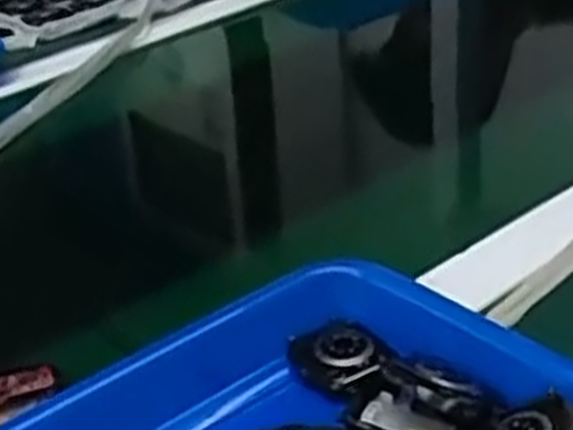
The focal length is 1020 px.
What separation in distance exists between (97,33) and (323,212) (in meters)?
1.10

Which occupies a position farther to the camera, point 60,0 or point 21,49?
point 60,0

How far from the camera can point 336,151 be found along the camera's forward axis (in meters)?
1.73

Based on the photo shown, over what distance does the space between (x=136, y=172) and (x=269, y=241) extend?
0.30 m

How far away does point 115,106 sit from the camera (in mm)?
1975

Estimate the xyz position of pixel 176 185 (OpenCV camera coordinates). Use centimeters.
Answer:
(-22.3, -5.9, 206.2)

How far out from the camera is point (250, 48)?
1.55 metres

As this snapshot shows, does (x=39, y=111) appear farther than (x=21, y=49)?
No

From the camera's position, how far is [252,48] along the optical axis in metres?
1.55

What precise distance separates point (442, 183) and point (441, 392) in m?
0.83

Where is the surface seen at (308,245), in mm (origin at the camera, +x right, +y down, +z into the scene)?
(44, 60, 1990)

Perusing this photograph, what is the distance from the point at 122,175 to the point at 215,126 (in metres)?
0.23

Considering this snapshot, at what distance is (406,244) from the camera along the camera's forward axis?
6.326ft

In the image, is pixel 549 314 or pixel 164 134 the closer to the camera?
pixel 549 314

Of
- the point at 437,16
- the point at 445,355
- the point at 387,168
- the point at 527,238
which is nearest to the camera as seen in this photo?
the point at 445,355

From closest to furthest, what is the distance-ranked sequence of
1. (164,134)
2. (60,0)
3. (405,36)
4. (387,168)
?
(60,0) → (405,36) → (387,168) → (164,134)

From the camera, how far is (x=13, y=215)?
6.818 feet

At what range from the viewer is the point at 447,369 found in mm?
402

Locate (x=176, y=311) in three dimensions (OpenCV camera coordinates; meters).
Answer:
(-0.238, 0.209, 2.195)

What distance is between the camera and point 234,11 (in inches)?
32.00

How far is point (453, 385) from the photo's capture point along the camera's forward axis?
15.13 inches

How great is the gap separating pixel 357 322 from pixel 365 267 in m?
0.03

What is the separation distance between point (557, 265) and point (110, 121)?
158.8 cm
